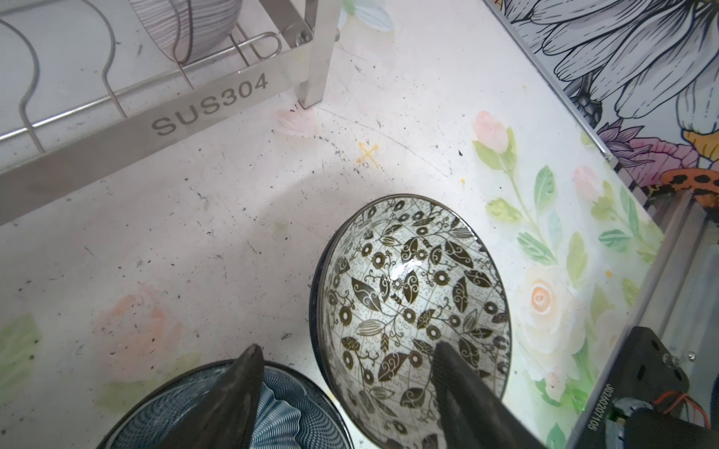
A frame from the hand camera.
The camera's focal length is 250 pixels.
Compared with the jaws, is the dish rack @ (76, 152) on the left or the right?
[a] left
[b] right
a
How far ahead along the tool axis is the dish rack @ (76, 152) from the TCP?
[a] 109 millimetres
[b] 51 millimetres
b
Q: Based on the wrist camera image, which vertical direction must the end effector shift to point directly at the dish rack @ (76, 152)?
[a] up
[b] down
a
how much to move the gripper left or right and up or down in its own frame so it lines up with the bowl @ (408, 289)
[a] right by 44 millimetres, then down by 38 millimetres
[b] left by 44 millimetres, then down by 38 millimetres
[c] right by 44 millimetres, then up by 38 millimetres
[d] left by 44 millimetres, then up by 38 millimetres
a
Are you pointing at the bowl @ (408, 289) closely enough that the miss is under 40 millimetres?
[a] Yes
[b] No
b
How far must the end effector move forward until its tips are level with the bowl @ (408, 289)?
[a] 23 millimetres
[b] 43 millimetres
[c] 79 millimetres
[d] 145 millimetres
c
